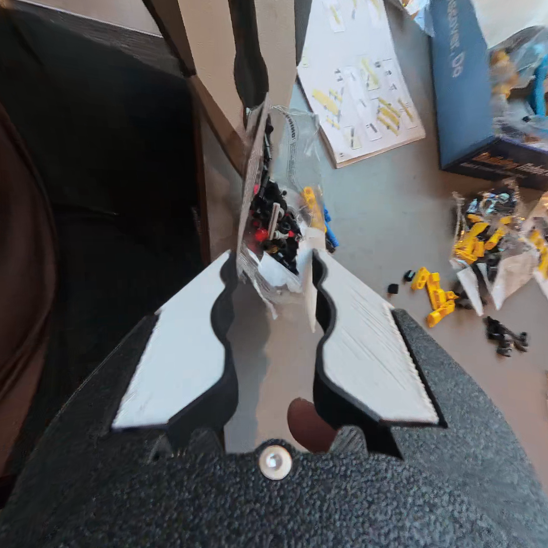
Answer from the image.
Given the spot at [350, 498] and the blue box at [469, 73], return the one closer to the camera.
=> spot at [350, 498]
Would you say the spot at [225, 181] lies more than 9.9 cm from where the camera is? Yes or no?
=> Yes.
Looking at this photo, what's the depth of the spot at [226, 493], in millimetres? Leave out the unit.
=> 46
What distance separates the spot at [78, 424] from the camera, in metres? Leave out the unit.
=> 0.061
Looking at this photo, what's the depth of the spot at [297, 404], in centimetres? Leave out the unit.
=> 13.7
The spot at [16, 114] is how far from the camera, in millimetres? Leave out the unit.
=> 245
